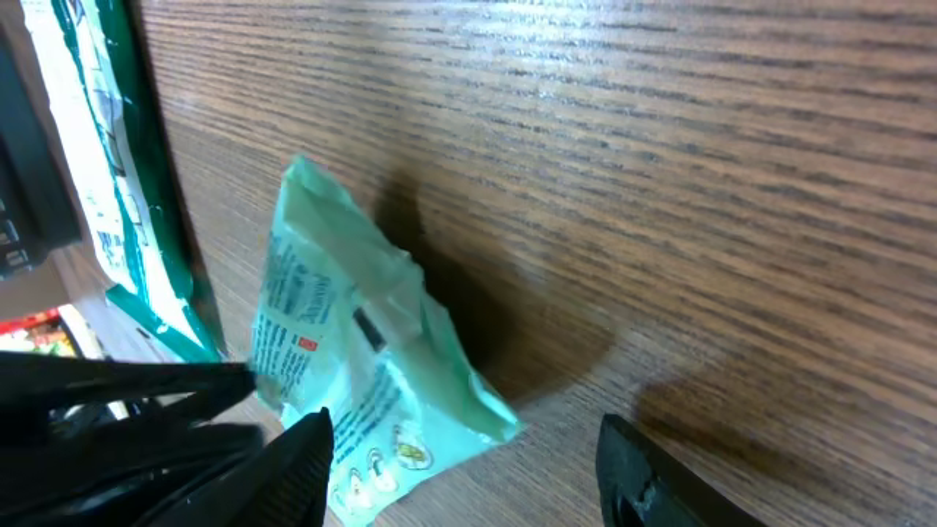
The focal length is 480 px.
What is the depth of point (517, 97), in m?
0.090
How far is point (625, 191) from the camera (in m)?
0.082
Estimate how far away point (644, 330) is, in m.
0.089
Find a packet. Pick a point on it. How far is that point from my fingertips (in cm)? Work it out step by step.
Where the fingertips would meet: pixel (462, 436), depth ~ 9.5 cm
Packet: pixel (356, 353), depth ~ 11.0 cm
Ahead = object depth - fingertip depth = 11.0 - 9.5 = 1.5 cm
Right of the fingertips ~ -2.5 cm
Down from the fingertips ~ -1.4 cm
Distance = sqrt(ahead**2 + right**2 + down**2) = sqrt(1.5**2 + (-2.5)**2 + (-1.4)**2) = 3.2 cm
